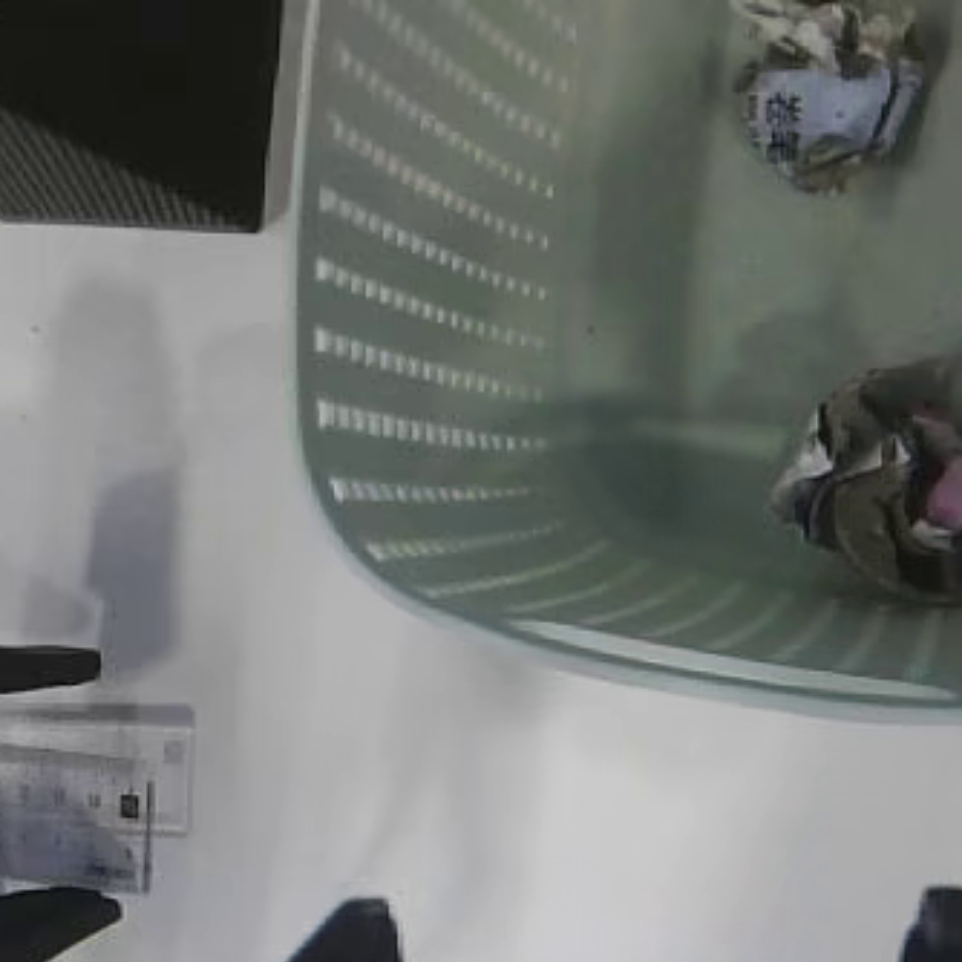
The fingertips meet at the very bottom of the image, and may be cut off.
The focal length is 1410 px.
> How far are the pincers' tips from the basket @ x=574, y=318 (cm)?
Distance is 20.3 centimetres.
